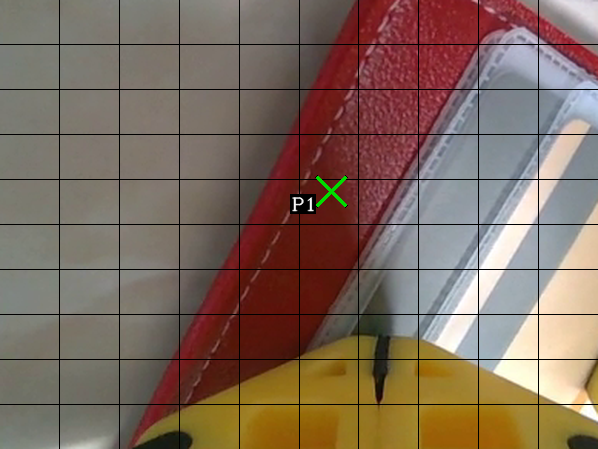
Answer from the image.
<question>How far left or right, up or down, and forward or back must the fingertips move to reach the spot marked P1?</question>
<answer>left by 0.6 cm, then up by 3.2 cm, then back by 0.1 cm</answer>
